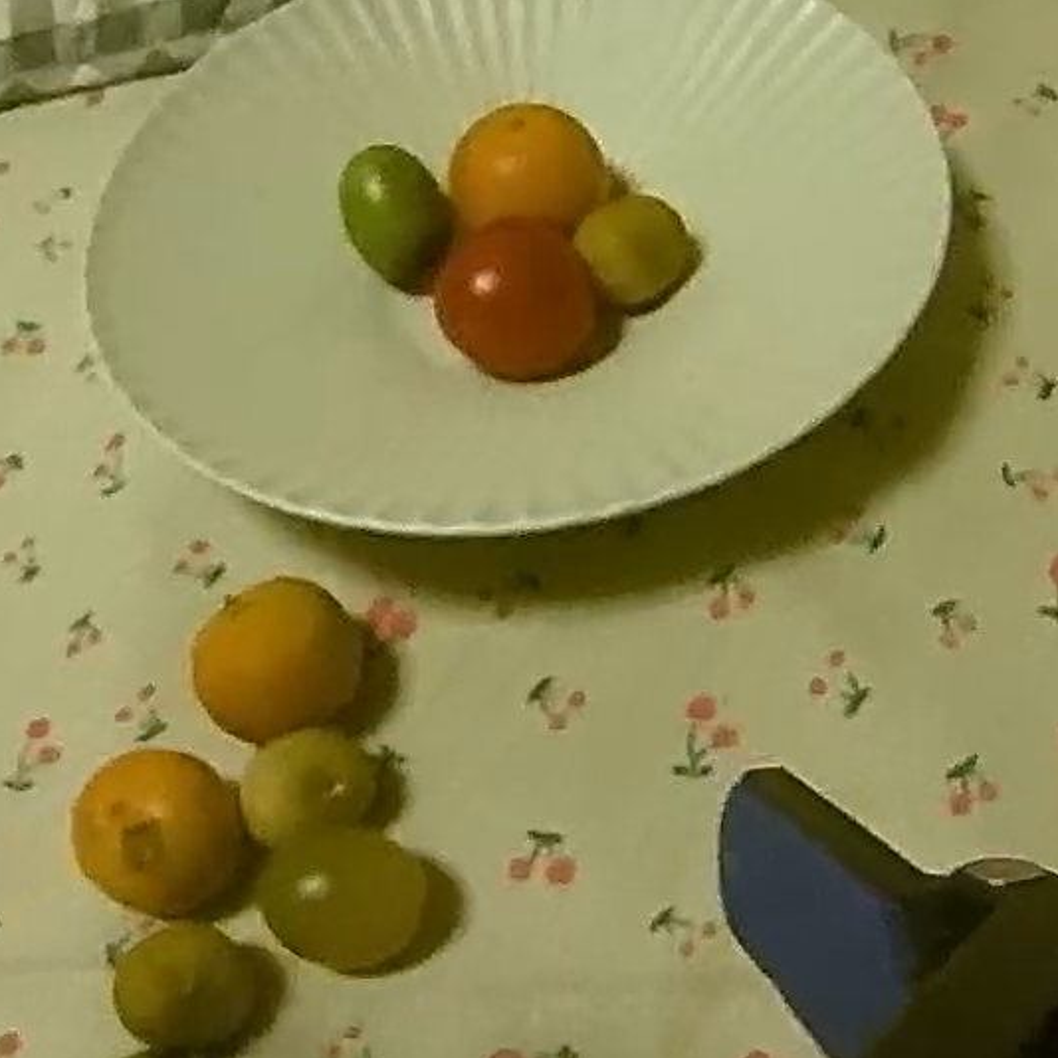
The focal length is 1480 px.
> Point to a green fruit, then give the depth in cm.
(395, 212), 37 cm
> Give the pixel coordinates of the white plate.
(256, 304)
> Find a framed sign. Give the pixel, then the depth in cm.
I can't spot any framed sign.
